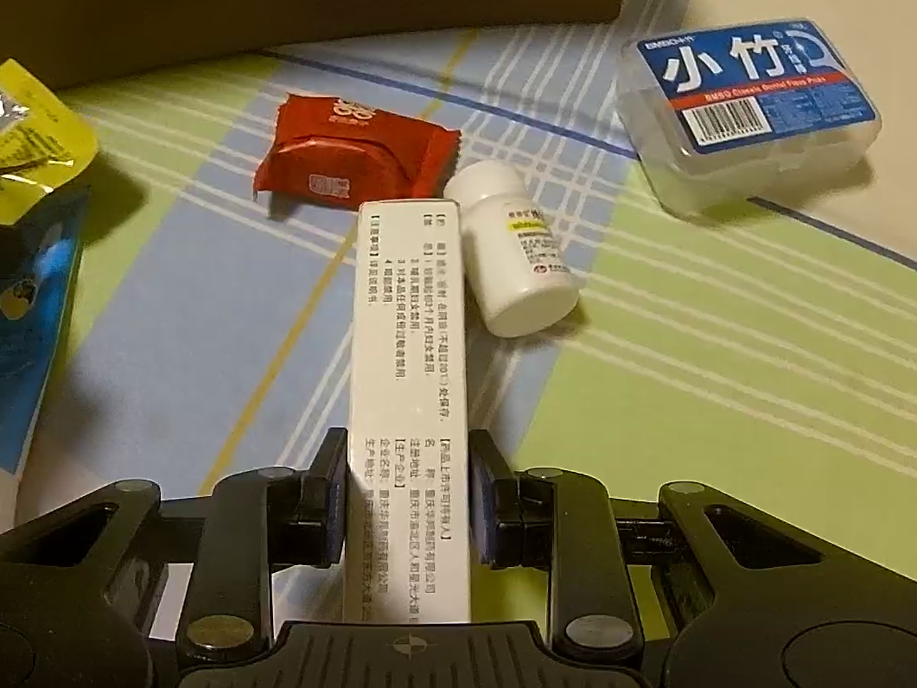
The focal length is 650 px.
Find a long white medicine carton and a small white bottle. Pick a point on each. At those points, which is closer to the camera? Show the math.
Long white medicine carton: pixel (411, 367), depth ~ 13.2 cm
Small white bottle: pixel (515, 255), depth ~ 17.3 cm
Compare the depths: 13.2 < 17.3
Closer: long white medicine carton
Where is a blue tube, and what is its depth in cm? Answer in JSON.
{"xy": [12, 350], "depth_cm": 19.4}
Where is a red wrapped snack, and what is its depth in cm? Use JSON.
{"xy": [353, 160], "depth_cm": 20.4}
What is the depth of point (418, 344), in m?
0.14
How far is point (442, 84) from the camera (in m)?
0.24
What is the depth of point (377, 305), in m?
0.14
